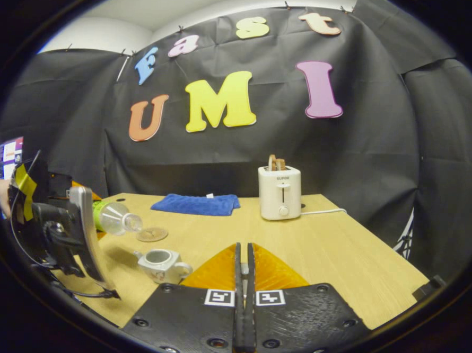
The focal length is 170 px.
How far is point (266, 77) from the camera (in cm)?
66.2
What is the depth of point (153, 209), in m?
0.667
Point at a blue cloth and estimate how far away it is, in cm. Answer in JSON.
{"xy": [217, 206], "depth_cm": 67.0}
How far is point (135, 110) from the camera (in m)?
0.942
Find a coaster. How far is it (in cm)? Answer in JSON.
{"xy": [151, 234], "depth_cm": 42.9}
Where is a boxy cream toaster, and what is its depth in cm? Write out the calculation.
Position in the image: (278, 181)
Opposite edges: (258, 188), (301, 186)
Span in pixels = sqrt((301 - 258)**2 + (188 - 186)**2) = 43 px
Actual span ~ 12.8 cm
Depth = focal length * actual span / span in pixels = 170 * 12.8 / 43 = 50.6 cm
